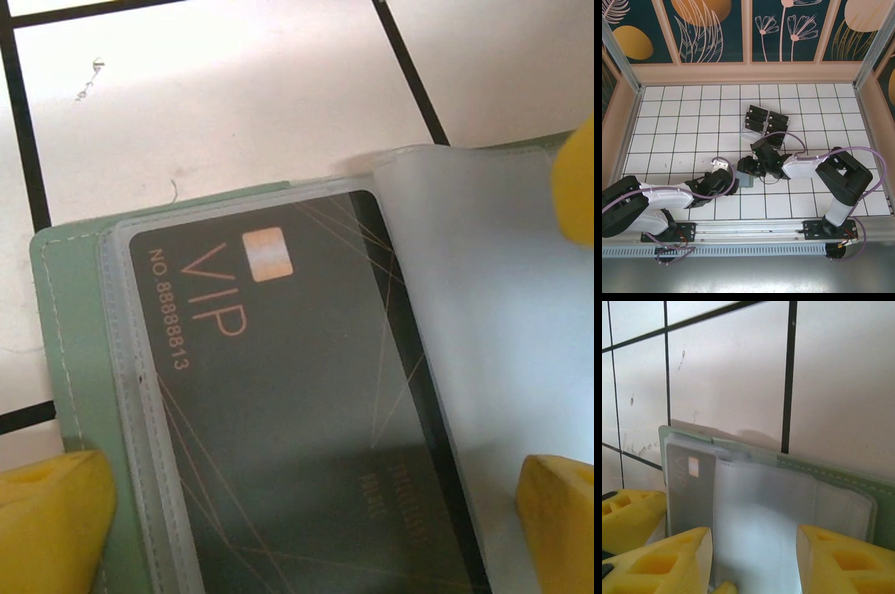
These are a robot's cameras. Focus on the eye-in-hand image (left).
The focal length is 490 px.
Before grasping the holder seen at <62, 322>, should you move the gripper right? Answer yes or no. no
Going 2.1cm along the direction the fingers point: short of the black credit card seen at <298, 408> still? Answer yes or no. no
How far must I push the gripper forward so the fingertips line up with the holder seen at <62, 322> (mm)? ~21mm
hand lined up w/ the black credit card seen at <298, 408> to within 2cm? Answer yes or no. yes
